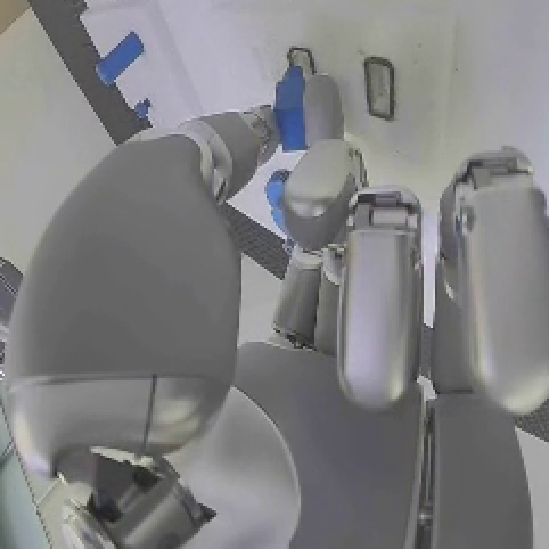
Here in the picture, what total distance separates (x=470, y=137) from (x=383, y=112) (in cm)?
3.5

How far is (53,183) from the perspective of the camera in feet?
4.363

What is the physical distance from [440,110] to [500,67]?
0.99 inches

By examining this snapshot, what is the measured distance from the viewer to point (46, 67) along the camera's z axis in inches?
41.90

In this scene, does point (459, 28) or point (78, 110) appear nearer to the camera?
point (459, 28)

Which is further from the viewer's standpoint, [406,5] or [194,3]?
[194,3]

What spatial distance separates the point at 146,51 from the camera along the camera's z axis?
0.189 metres

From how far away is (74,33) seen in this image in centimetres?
32.0

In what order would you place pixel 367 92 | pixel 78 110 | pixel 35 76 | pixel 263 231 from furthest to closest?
pixel 78 110 → pixel 35 76 → pixel 263 231 → pixel 367 92

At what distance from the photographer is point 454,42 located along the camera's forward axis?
0.247ft

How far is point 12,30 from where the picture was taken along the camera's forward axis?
2.875 ft

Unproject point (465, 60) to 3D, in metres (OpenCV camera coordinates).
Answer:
(0.064, -0.051, 0.078)

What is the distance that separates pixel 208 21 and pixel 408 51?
0.367 ft

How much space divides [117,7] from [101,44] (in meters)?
0.081

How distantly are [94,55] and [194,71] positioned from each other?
0.264 m

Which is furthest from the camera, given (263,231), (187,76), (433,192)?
(263,231)

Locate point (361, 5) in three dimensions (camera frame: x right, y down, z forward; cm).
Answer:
(3.0, -7.0, 8.3)

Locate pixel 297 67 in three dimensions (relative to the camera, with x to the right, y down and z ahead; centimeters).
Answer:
(1.0, -7.0, 11.8)

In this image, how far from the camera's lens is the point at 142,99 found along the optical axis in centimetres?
26.1

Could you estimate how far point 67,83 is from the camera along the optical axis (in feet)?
3.807

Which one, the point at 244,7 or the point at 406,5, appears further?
the point at 244,7

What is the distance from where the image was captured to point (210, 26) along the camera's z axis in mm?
141

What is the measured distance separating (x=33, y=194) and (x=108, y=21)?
1534 mm
